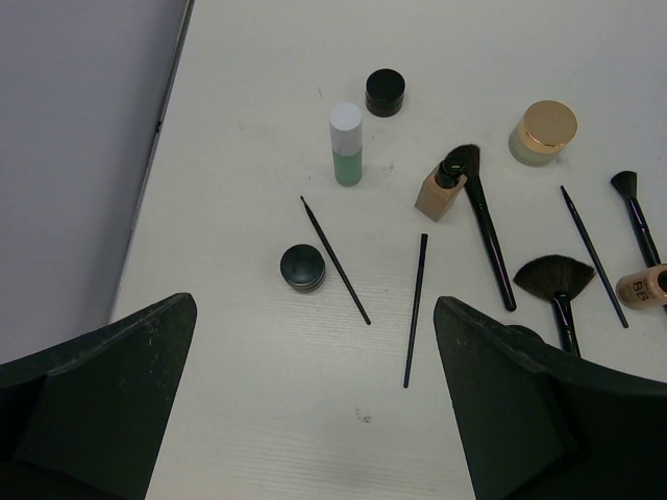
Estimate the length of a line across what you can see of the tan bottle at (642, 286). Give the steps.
Actual span ≈ 3.4 cm
Endpoints: (640, 272), (647, 306)
Span in the image = √((647 - 640)² + (306 - 272)²) = 35 px
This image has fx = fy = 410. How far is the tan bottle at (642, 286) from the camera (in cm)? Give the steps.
Depth = focal length · actual span / span in the image = 410 · 3.4 / 35 = 39.8 cm
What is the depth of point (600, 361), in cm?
39.8
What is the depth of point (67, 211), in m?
0.415
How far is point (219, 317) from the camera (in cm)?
43.7
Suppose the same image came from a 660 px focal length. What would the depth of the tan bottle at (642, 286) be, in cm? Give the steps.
Depth = focal length · actual span / span in the image = 660 · 3.4 / 35 = 64.1 cm
